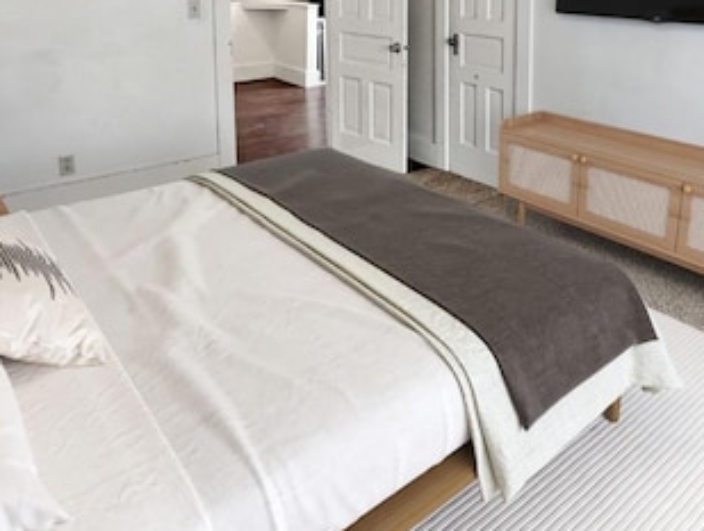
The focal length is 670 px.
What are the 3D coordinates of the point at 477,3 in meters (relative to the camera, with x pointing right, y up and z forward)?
(0.79, 1.66, 3.97)

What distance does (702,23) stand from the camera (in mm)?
2765

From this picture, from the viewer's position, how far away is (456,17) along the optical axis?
13.6 feet

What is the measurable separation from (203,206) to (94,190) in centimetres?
209

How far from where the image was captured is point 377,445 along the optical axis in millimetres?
1450

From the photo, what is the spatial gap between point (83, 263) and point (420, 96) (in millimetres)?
3092

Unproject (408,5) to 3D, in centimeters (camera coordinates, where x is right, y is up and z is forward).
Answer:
(40, 184, 450)

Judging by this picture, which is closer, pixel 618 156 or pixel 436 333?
pixel 436 333

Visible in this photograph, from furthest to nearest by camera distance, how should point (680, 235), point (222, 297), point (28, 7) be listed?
1. point (28, 7)
2. point (680, 235)
3. point (222, 297)

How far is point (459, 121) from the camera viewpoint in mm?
4424

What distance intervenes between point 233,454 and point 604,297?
1056mm

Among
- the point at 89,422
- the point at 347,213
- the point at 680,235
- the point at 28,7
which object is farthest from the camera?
the point at 28,7

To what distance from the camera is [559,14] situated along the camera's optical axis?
3.49 metres

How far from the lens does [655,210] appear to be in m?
2.84

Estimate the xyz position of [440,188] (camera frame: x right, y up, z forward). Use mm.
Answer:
(611, 526, 4422)

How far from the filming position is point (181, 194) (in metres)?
2.66

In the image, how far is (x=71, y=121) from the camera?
4.16 meters

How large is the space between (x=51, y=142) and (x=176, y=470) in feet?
10.8

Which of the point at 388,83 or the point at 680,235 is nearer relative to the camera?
the point at 680,235

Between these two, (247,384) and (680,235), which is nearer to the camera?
(247,384)

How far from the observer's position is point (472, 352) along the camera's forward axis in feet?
5.26

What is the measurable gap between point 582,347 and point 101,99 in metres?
3.43

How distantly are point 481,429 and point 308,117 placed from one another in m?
5.32
